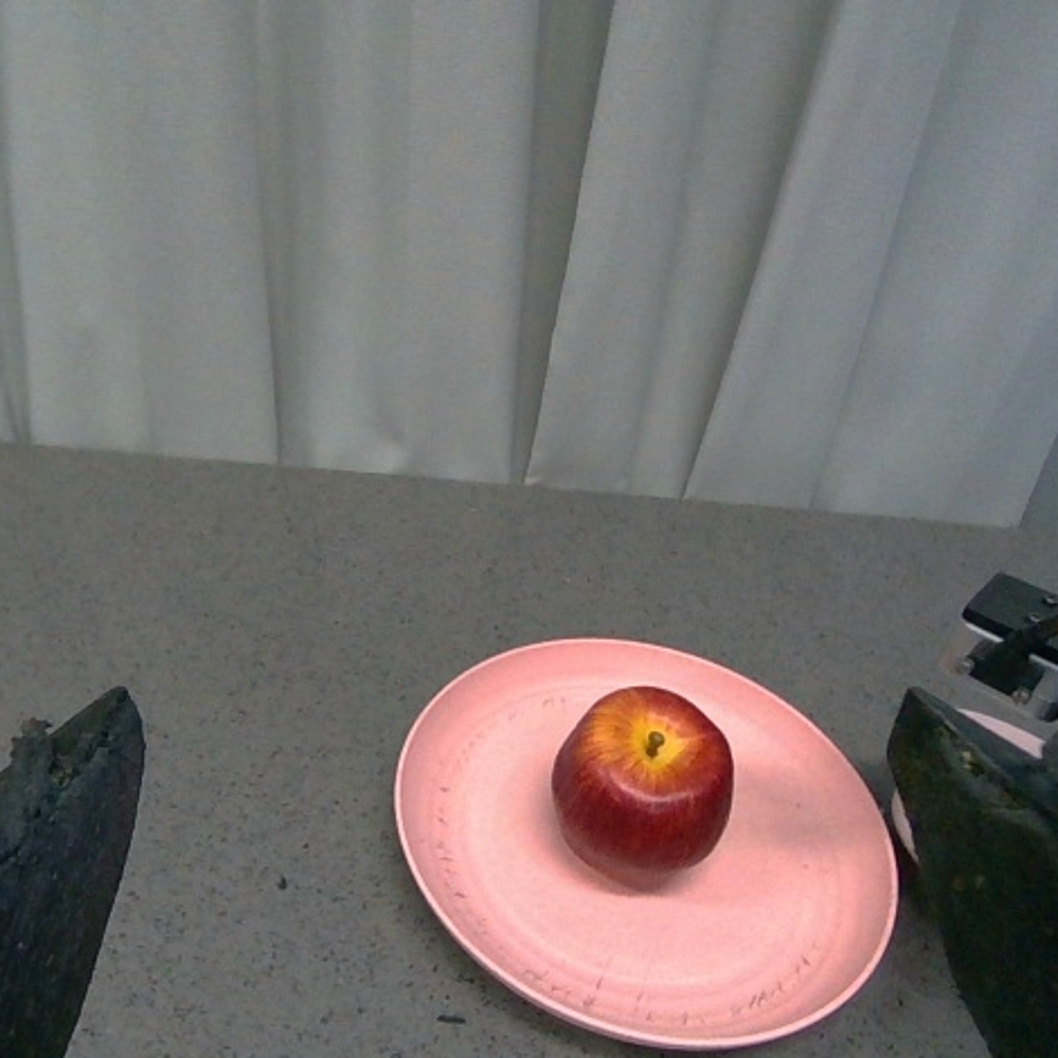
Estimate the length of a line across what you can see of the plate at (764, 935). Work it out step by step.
Physical span ≈ 22.3 cm
Edges: (413, 727), (878, 960)
Apparent span = √((878 − 413)² + (960 − 727)²) = 520 px
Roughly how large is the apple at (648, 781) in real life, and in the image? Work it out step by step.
Physical span ≈ 8.1 cm
Edges: (580, 857), (705, 719)
Apparent span = √((705 − 580)² + (857 − 719)²) = 186 px
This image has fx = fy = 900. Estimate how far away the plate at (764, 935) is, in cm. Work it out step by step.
Depth = focal length × physical span / apparent span = 900 × 22.3 / 520 = 38.6 cm
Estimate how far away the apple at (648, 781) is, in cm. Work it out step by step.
Depth = focal length × physical span / apparent span = 900 × 8.1 / 186 = 39.2 cm
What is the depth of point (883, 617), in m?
0.603
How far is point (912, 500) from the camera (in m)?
0.705
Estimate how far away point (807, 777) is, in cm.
45.2
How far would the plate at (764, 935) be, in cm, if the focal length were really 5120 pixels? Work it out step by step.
Depth = focal length × physical span / apparent span = 5120 × 22.3 / 520 = 219.6 cm
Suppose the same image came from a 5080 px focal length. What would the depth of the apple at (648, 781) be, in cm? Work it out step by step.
Depth = focal length × physical span / apparent span = 5080 × 8.1 / 186 = 221.2 cm
